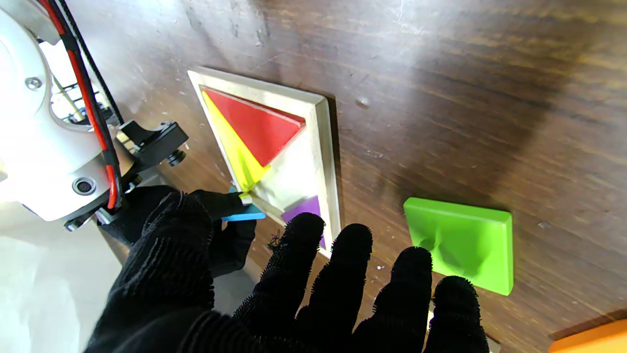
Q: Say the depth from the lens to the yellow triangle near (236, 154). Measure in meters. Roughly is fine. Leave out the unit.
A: 0.29
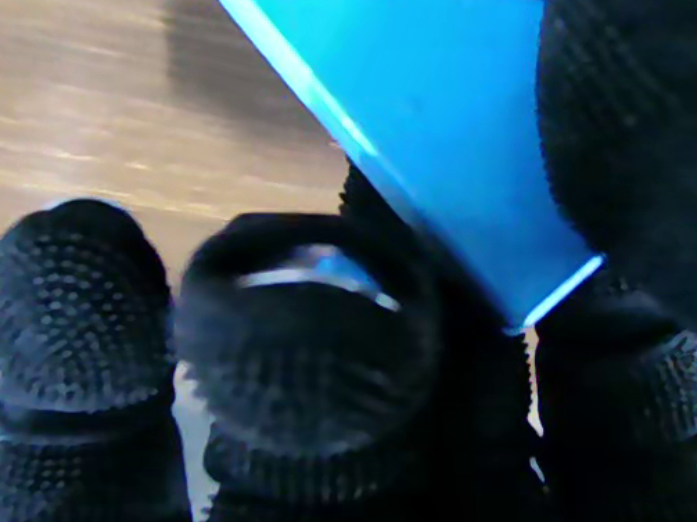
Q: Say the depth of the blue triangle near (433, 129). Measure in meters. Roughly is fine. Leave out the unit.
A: 0.09
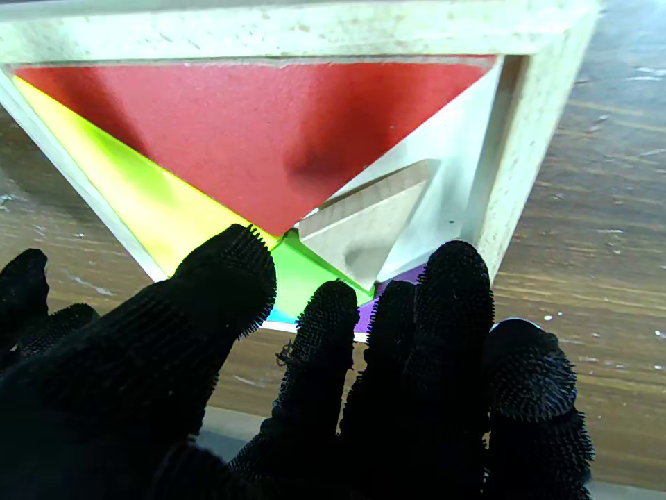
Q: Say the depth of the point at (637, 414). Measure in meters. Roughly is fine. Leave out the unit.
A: 0.23
